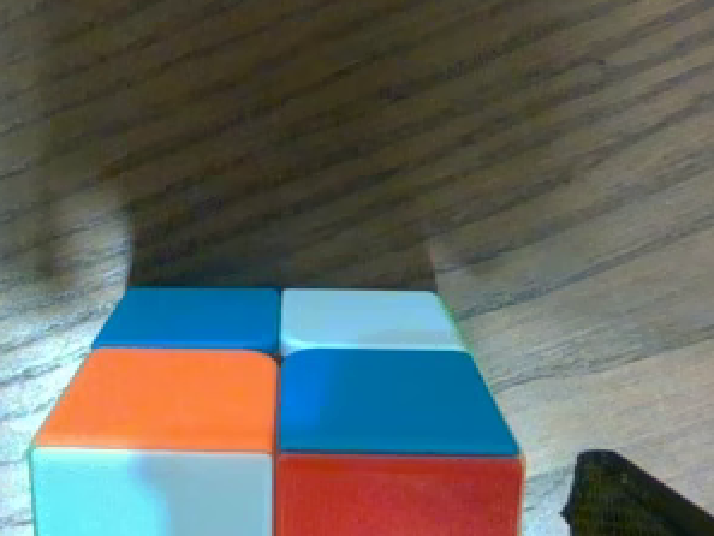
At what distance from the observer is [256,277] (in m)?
0.123

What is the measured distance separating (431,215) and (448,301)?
0.015 metres

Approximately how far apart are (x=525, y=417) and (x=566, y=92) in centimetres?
5.3

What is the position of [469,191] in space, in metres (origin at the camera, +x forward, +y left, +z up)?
(0.122, -0.017, 0.012)

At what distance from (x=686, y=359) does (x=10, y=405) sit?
0.111 metres

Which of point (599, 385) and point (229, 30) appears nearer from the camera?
point (229, 30)

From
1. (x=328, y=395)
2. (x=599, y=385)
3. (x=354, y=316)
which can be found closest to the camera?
(x=328, y=395)

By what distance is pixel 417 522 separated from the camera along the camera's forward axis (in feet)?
0.253

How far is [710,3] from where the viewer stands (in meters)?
0.117

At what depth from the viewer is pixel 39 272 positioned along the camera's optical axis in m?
0.121

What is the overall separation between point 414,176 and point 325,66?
22 millimetres

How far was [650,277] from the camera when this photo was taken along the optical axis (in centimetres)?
12.8

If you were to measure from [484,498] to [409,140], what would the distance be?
5.9 centimetres

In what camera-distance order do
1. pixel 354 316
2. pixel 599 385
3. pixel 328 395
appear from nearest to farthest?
pixel 328 395
pixel 354 316
pixel 599 385

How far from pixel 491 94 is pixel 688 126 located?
0.030 metres

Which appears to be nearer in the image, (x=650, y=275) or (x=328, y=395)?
(x=328, y=395)

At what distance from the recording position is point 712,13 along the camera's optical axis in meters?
0.117

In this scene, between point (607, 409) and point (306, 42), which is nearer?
point (306, 42)

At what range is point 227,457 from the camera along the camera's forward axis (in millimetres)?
75

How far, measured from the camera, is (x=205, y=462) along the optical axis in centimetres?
7.5

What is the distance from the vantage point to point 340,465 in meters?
0.076

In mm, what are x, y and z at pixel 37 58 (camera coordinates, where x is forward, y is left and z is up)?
(111, 48, 31)

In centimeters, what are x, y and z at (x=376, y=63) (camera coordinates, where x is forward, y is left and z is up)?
(11.5, -0.3, 3.0)
